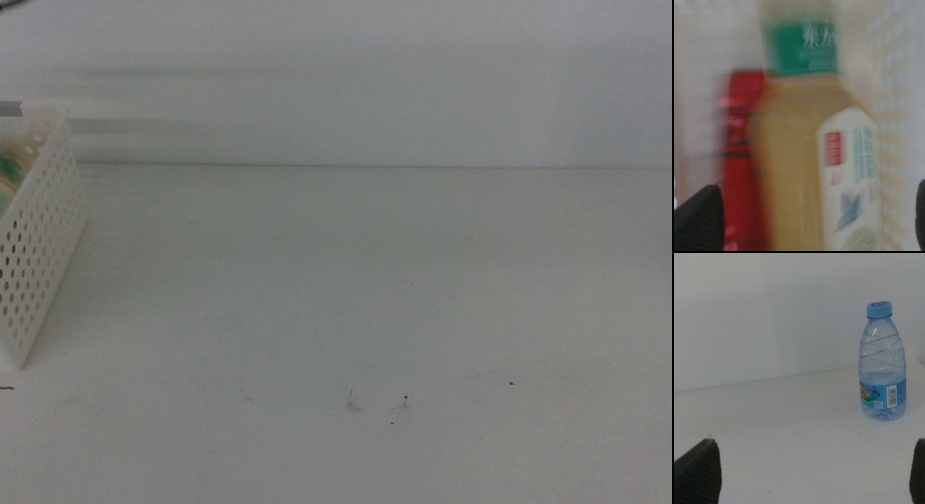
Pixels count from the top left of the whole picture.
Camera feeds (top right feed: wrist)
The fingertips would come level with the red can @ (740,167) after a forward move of 9.8 cm.
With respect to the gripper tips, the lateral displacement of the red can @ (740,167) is 5.2 cm to the left.
